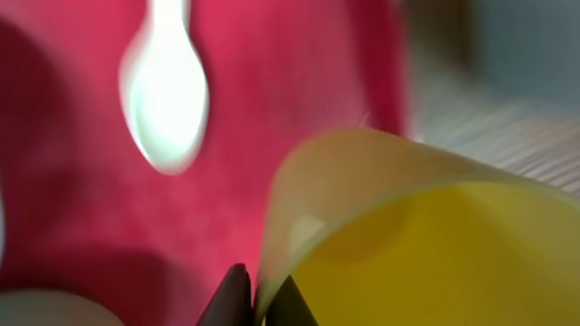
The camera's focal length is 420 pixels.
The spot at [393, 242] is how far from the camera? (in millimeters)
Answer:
Looks like 166 millimetres.
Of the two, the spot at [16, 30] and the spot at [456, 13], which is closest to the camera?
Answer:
It looks like the spot at [16, 30] is nearer.
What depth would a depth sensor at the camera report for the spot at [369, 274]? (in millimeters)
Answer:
Roughly 161 millimetres.
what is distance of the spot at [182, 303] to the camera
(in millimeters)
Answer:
Somewhere near 221 millimetres.
